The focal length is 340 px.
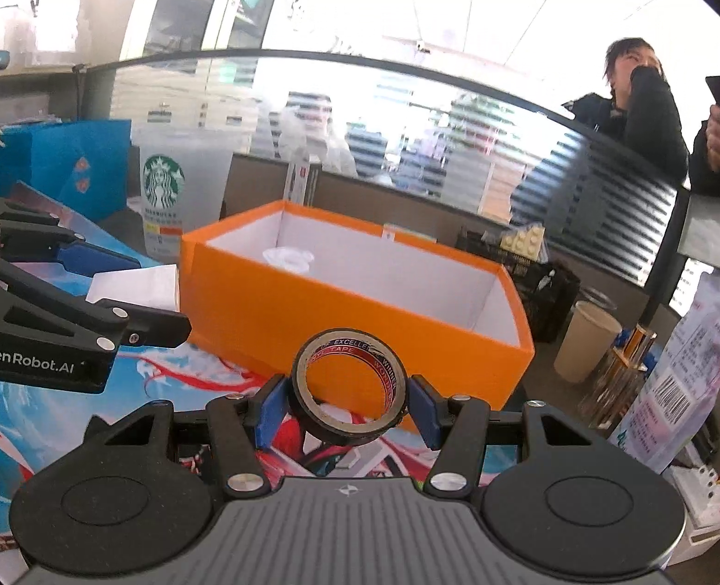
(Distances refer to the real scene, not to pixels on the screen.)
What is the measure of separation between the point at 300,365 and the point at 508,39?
4295mm

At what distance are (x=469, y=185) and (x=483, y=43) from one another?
13.600 ft

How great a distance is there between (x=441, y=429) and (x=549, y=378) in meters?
0.378

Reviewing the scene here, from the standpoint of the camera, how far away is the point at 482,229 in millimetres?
550

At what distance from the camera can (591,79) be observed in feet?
9.364

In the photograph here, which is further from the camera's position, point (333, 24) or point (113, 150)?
point (333, 24)

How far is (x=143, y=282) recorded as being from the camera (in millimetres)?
156

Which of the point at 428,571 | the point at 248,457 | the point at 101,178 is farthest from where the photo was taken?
the point at 101,178

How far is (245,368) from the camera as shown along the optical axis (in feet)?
0.932

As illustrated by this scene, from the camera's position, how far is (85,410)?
18.7 cm

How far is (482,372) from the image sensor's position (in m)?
0.228

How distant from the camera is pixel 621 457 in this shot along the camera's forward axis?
0.173 ft

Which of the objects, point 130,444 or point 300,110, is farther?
point 300,110

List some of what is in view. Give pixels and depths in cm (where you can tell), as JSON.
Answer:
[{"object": "charger", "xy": [132, 289], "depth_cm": 15.1}, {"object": "blue bag", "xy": [77, 169], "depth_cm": 40.9}, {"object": "refill pouch", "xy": [683, 381]}, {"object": "black tape roll", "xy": [350, 386], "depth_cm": 26.0}, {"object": "printed mat", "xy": [165, 391], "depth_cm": 23.6}, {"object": "paper cup", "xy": [586, 340], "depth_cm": 36.8}]

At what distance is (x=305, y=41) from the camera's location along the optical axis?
224.0 centimetres

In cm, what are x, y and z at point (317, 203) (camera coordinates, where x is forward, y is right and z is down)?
(60.6, -7.6, -16.0)

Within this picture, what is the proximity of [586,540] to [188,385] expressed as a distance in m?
0.280

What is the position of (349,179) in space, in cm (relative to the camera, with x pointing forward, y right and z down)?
(57.7, -1.7, -19.6)
